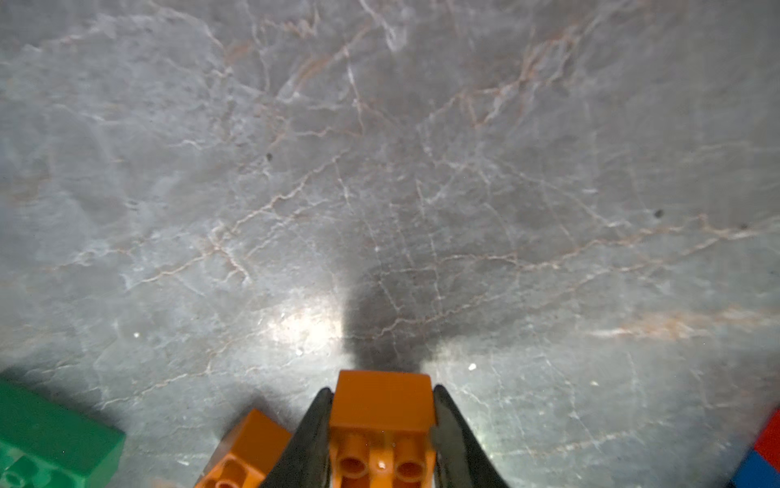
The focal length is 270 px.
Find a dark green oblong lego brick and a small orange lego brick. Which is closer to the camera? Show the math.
Dark green oblong lego brick: at (69, 438), depth ≈ 12.3 cm
Small orange lego brick: at (383, 415), depth ≈ 8.0 cm
Comparison: 8.0 < 12.3
Closer to the camera: small orange lego brick
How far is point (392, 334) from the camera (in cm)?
10.4
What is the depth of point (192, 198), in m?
0.092
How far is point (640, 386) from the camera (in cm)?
10.3
